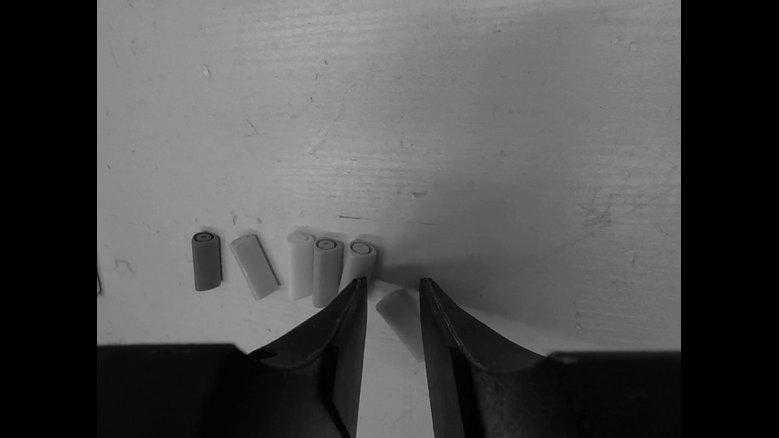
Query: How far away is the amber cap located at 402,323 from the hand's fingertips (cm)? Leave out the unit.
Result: 2.6
